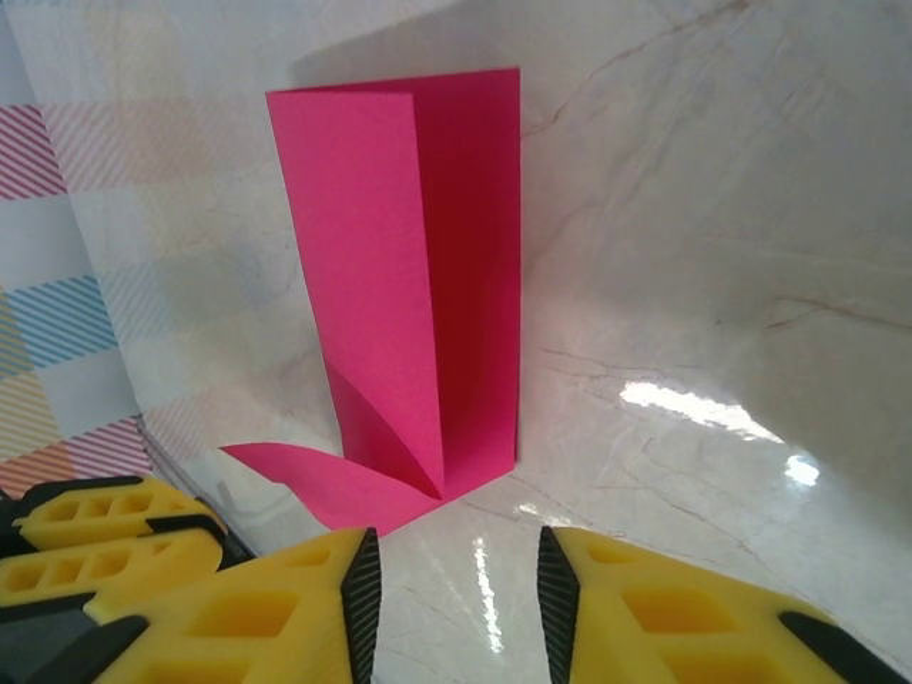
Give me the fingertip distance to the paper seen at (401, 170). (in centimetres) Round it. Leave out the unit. 7
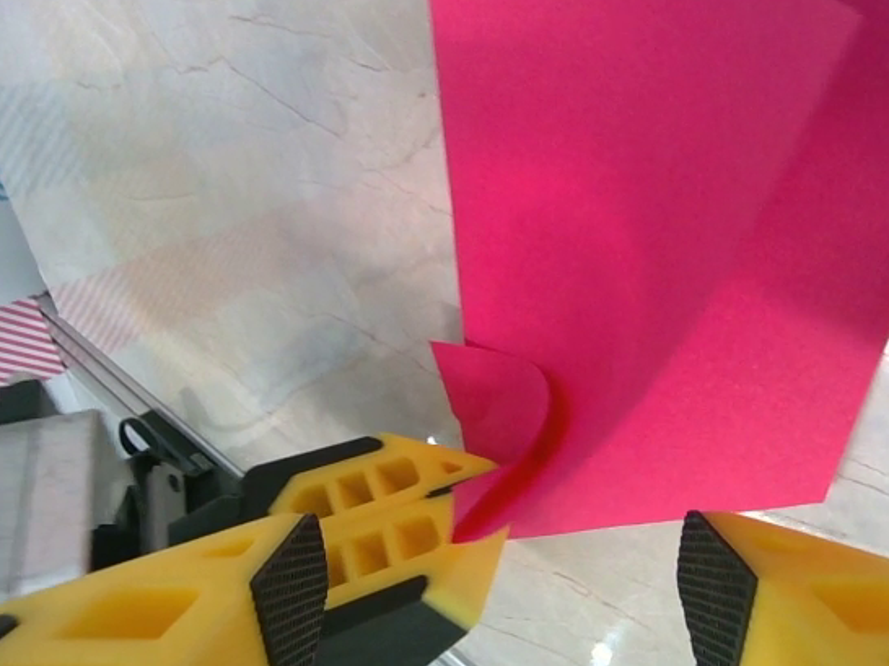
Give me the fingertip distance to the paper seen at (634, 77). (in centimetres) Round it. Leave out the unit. 8
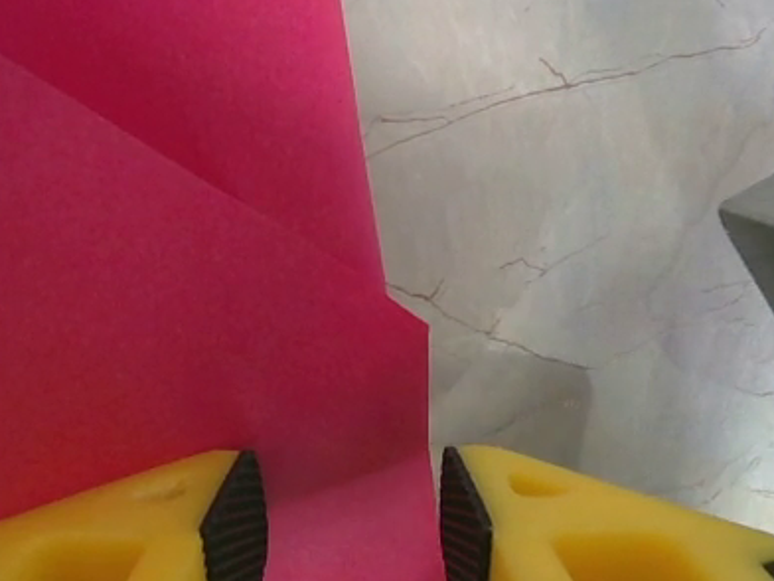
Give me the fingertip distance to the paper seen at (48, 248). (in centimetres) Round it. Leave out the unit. 5
